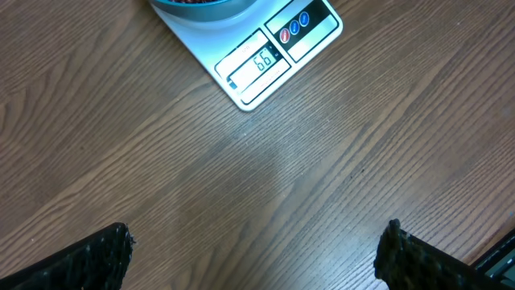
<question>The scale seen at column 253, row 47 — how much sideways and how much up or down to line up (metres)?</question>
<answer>left: 0.006m, then up: 0.042m</answer>
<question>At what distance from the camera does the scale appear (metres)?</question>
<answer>0.286m</answer>
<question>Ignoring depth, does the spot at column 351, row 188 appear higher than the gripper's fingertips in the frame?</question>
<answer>yes</answer>
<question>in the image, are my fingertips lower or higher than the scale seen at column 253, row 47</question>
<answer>lower</answer>
